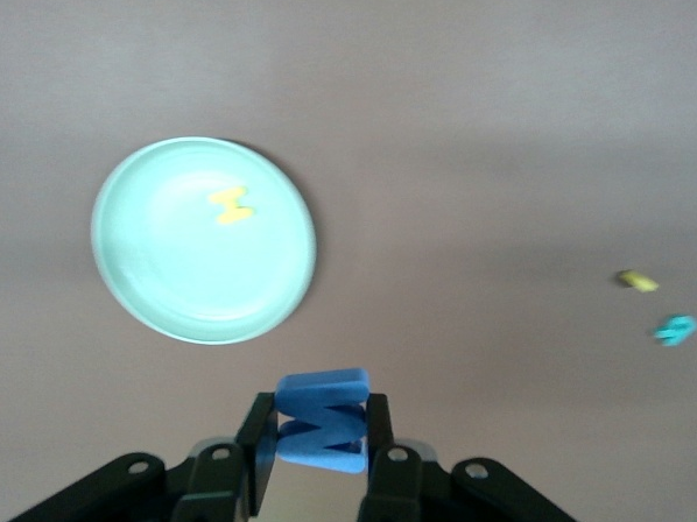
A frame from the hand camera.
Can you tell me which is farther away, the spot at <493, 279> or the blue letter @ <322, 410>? spot at <493, 279>
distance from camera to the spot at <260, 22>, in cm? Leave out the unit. 38.1
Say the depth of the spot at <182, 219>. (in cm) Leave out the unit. 42.7
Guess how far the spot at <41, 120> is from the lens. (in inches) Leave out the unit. 15.7
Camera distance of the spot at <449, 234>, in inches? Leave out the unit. 17.6
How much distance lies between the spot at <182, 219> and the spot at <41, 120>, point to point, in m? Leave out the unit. 0.147
